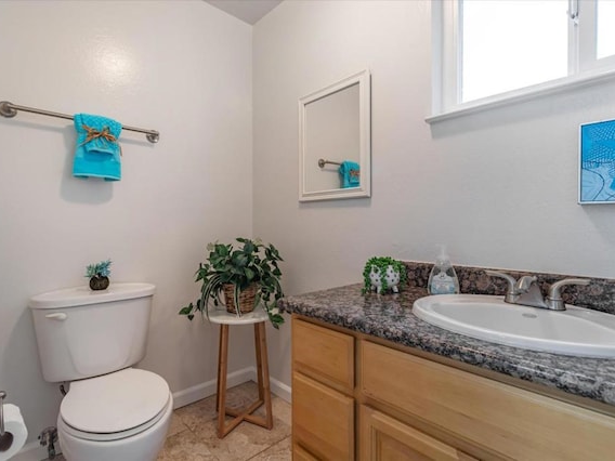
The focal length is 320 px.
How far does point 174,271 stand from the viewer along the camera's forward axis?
1900 millimetres

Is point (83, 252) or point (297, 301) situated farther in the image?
point (83, 252)

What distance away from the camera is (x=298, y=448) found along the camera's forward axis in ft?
3.59

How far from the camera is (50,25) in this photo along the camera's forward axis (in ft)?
4.85

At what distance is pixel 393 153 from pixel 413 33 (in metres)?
0.49

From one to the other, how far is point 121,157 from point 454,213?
65.2 inches

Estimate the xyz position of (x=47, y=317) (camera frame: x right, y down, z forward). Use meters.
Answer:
(-1.09, 0.37, 1.32)

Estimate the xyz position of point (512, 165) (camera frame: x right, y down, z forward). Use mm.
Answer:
(690, -221, 1109)

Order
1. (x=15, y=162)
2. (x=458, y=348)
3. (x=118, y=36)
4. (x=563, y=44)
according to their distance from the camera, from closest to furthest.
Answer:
1. (x=458, y=348)
2. (x=563, y=44)
3. (x=15, y=162)
4. (x=118, y=36)

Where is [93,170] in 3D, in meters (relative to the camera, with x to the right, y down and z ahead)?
(-1.03, -0.29, 1.52)

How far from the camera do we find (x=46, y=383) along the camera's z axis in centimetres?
147

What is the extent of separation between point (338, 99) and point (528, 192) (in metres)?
0.99

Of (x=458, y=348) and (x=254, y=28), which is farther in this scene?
(x=254, y=28)

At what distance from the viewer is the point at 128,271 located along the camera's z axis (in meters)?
1.71

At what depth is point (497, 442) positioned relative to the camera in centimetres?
65

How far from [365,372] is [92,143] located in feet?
5.09

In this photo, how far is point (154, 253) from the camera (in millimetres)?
1814

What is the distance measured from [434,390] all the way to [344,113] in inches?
51.7

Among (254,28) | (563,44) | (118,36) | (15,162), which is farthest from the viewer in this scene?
(254,28)

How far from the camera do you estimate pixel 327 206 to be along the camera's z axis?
5.72ft

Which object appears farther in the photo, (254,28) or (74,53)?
(254,28)

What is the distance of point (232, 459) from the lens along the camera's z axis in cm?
150

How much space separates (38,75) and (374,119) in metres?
1.57
